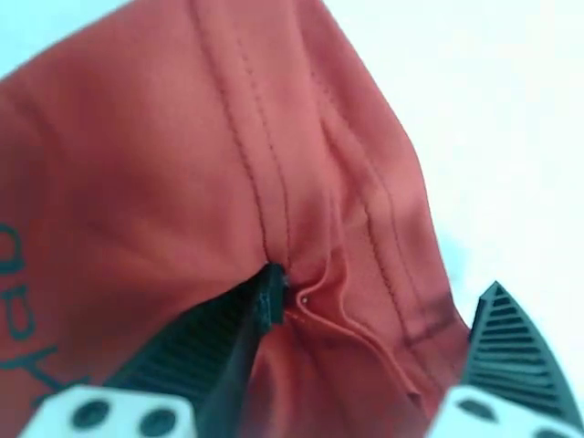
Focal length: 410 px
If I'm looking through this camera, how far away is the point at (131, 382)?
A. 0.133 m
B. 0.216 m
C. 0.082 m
C.
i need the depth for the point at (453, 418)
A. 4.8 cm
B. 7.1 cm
B.
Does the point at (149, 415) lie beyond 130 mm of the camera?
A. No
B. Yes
A.
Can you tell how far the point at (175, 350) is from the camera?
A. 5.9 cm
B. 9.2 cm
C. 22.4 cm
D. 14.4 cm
B.
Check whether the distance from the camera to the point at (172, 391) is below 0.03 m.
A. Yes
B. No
B.
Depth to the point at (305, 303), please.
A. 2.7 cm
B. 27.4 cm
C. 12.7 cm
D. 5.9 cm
C.
